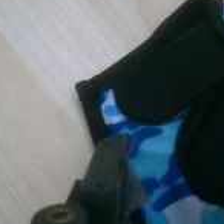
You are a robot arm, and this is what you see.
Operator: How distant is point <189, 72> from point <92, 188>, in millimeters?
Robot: 66 millimeters
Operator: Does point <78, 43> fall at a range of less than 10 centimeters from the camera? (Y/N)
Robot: N
